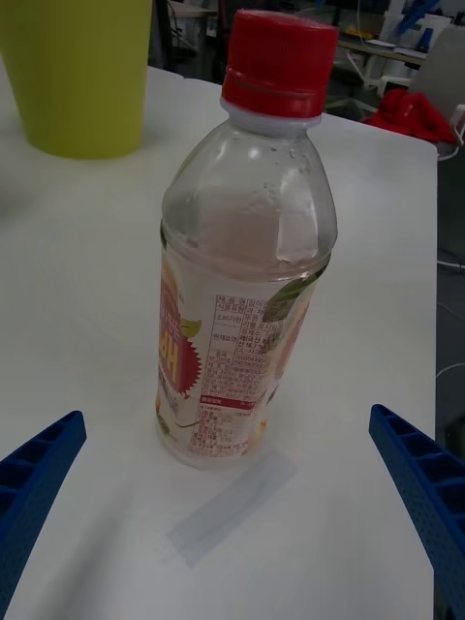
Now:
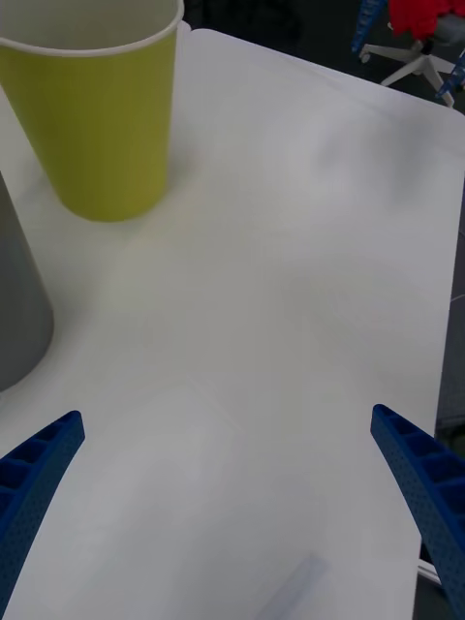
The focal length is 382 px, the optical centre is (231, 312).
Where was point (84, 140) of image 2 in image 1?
[55, 38]
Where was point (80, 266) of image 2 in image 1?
[37, 181]
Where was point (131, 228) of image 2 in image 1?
[99, 164]
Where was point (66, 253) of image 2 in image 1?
[25, 172]
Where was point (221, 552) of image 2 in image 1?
[146, 437]
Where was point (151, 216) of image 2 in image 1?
[122, 160]
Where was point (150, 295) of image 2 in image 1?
[107, 207]
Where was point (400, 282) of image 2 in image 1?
[384, 226]
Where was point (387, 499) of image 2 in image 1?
[390, 401]
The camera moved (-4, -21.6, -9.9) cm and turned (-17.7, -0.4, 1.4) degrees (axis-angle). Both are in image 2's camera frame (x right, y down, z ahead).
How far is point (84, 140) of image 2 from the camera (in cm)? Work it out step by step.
In image 1: (55, 38)
Lens distortion: small
Without the rotation = (55, 38) rotated by (17.7, 0.4, -1.4) degrees = (-15, -192)
Disparity in y = -192 - 140 = -332 px
Pixels from centre = -192 - 312 = -504 px
Depth = (focal length · move down - pixels from centre · move ahead) / disparity = (382 · (-21.6) - (-504) · (-9.9)) / (-332) = (-8251.2 - 4989.6) / (-332) = -13240.8 / (-332) = 39.9 cm
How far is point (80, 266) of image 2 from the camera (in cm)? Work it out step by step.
In image 1: (37, 181)
Lens distortion: small
Without the rotation = (37, 181) rotated by (17.7, 0.4, -1.4) degrees = (1, 35)
Disparity in y = 35 - 266 = -231 px
Pixels from centre = 35 - 312 = -277 px
Depth = (focal length · move down - pixels from centre · move ahead) / disparity = (382 · (-21.6) - (-277) · (-9.9)) / (-231) = (-8251.2 - 2742.3) / (-231) = -10993.5 / (-231) = 47.6 cm
